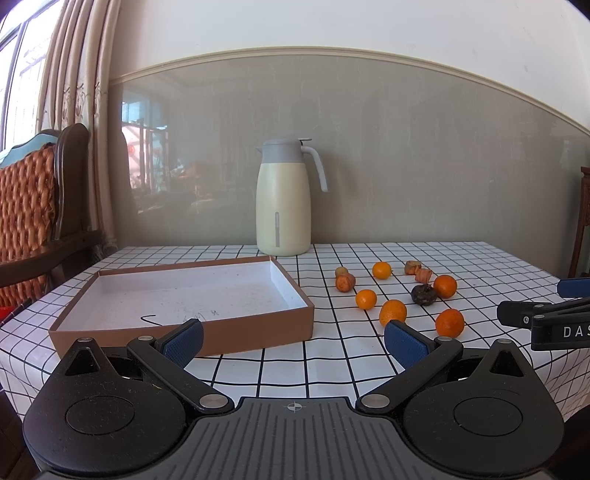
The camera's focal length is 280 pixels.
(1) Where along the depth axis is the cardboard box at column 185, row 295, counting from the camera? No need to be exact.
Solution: Approx. 43 centimetres
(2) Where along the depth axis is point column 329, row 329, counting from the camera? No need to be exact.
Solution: Approx. 35 centimetres
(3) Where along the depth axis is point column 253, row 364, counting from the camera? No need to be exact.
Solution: Approx. 28 centimetres
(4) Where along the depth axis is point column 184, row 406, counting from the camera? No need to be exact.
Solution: Approx. 6 centimetres
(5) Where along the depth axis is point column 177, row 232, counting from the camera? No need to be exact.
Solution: Approx. 76 centimetres
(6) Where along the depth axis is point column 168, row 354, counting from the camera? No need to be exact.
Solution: Approx. 10 centimetres
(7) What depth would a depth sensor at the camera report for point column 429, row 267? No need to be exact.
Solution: Approx. 56 centimetres
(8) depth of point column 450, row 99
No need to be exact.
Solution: Approx. 65 centimetres
